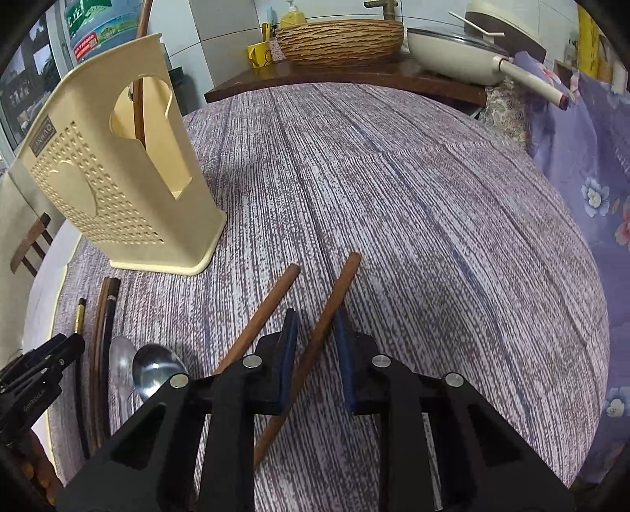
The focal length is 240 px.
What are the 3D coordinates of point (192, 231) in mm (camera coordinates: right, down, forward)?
(-83, -15, 148)

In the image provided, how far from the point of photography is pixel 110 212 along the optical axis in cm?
11.1

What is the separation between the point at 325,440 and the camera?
9.2 centimetres

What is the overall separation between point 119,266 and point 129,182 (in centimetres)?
13.2

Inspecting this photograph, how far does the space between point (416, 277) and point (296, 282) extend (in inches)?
2.89

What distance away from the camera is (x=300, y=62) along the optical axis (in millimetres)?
520

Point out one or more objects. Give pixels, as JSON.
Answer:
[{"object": "wicker basket", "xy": [341, 41]}, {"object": "white pan", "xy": [453, 53]}]

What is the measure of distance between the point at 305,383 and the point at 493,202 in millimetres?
201

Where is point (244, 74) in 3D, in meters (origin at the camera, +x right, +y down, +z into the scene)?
(-0.250, -0.626, 0.648)

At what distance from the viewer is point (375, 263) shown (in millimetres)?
148

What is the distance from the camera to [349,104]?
0.31m

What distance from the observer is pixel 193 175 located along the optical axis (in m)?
0.14

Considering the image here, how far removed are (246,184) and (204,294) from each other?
0.11 m

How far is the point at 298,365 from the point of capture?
0.379 feet

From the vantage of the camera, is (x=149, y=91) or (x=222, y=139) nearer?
(x=149, y=91)

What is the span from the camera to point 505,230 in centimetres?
14.9

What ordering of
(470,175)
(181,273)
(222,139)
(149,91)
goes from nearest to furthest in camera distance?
(149,91)
(181,273)
(470,175)
(222,139)

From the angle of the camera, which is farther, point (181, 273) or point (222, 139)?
point (222, 139)
